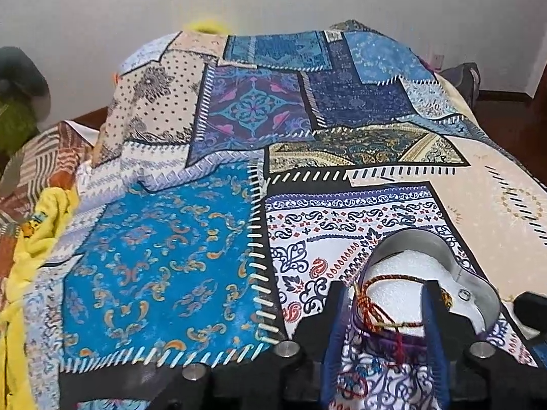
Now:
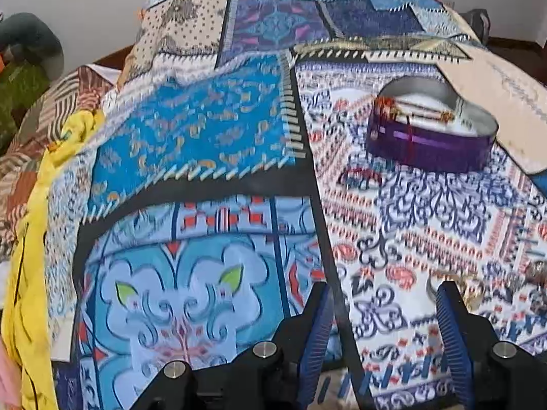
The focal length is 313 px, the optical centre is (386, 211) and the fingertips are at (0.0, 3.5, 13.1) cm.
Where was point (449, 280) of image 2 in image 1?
out of view
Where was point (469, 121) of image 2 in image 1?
[469, 292]
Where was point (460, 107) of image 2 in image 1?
[458, 271]
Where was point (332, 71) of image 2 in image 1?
[308, 209]
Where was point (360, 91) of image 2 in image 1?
[341, 241]
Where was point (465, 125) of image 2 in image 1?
[463, 294]
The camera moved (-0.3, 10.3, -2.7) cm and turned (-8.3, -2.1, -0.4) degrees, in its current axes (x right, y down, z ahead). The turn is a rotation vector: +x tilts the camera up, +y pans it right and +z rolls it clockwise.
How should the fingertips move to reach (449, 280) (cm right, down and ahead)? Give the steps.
Same point in image 1: out of view, so can't triangulate
Depth: about 17.5 cm
Right of the camera: about 3.7 cm
Down from the camera: about 3.9 cm
Offset = (right, down, depth) - fingertips = (3.7, 3.9, 17.5) - (0.0, 3.5, 13.1) = (3.7, 0.4, 4.4) cm
Between the fingers? no
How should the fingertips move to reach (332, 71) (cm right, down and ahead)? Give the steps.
Same point in image 1: (308, 209)
Lens distortion: too large to triangulate
Depth: about 29.7 cm
Right of the camera: about -5.6 cm
Down from the camera: about -14.5 cm
Offset = (right, down, depth) - fingertips = (-5.6, -14.5, 29.7) - (0.0, 3.5, 13.1) = (-5.6, -18.0, 16.6) cm
Between the fingers? no
